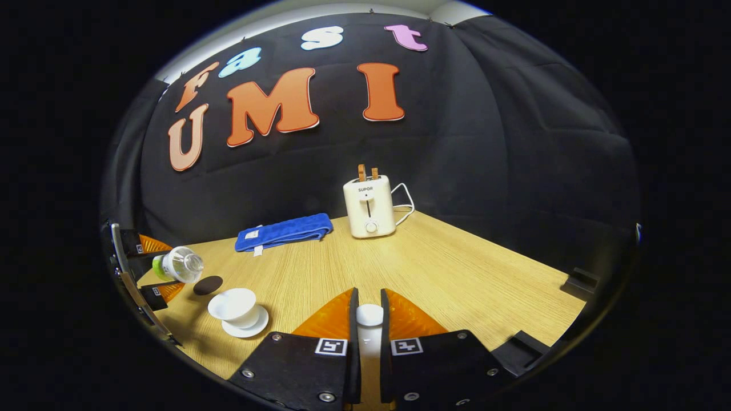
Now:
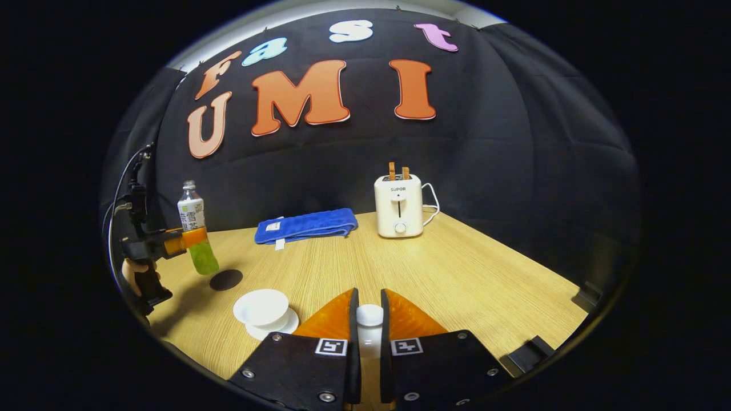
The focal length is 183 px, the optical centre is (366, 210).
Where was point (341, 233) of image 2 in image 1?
[316, 236]
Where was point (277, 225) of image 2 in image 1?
[256, 233]
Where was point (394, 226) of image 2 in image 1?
[365, 226]
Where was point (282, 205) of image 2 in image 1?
[260, 213]
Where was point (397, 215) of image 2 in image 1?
[367, 215]
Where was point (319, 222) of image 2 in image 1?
[295, 227]
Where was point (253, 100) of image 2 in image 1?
[228, 111]
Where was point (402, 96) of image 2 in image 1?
[370, 99]
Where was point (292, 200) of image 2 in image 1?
[269, 208]
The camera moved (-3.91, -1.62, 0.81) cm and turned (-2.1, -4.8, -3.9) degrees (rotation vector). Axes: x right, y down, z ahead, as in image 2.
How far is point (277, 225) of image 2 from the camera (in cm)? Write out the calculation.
Match in image 1: (256, 233)
Lens distortion: too large to triangulate
Depth ≈ 65.0 cm
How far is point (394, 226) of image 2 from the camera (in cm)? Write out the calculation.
Match in image 1: (365, 226)
Lens distortion: small
Without the rotation = (365, 226) rotated by (2.1, 4.8, 3.9) degrees = (379, 220)
Disparity in x = 379 - 394 = -15 px
Pixels from centre = 379 - 366 = 13 px
Depth = (focal length * move right - pixels from centre * move ahead) / disparity = (183 * (-3.91) - 13 * 0.81) / (-15) = (-715.53 - 10.53) / (-15) = -726.06 / (-15) = 48.4 cm
